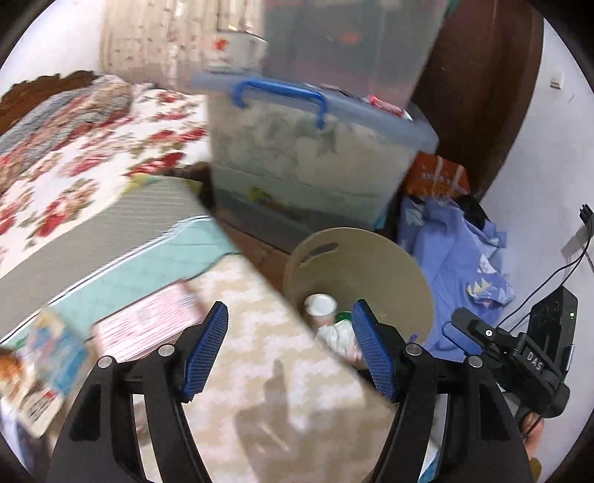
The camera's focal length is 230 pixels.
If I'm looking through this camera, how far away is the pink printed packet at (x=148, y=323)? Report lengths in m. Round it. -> 0.17 metres
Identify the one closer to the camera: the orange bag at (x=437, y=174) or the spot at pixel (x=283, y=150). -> The spot at pixel (x=283, y=150)
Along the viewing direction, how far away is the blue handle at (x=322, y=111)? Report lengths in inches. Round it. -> 10 inches
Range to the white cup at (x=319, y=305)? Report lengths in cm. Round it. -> 39 centimetres
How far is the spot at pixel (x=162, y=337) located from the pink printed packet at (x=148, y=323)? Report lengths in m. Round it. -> 0.02 metres
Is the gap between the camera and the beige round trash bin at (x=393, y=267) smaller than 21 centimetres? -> No
